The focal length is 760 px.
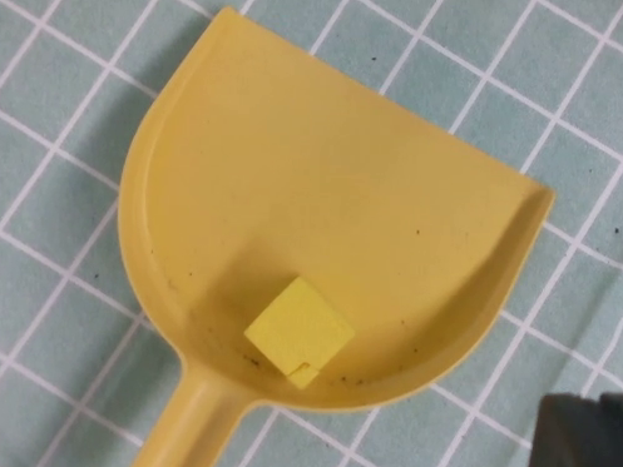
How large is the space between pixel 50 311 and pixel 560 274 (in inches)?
9.69

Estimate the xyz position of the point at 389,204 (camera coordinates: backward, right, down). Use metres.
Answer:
(-0.375, 0.038, -0.014)

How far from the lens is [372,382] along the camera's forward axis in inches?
14.19

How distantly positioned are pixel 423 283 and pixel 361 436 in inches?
3.12

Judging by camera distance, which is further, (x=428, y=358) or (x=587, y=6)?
(x=587, y=6)

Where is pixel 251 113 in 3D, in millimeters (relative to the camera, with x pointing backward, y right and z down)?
(-380, -30, -60)

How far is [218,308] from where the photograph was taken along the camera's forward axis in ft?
1.199

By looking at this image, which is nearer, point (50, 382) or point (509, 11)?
point (50, 382)

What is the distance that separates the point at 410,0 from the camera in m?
0.391

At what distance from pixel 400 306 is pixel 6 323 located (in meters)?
0.188

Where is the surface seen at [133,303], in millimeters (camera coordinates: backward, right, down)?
(-365, -86, 34)

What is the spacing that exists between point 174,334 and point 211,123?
0.106 m

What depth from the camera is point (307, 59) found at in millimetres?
386

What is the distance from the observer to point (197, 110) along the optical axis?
1.246 feet

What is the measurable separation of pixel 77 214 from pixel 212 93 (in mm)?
89

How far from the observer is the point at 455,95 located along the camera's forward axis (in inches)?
15.11

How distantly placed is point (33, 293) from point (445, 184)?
0.677 ft

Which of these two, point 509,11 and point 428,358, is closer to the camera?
point 428,358

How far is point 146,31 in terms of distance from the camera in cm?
38.6

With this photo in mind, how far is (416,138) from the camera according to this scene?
1.246ft

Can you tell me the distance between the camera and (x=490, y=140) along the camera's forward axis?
380mm
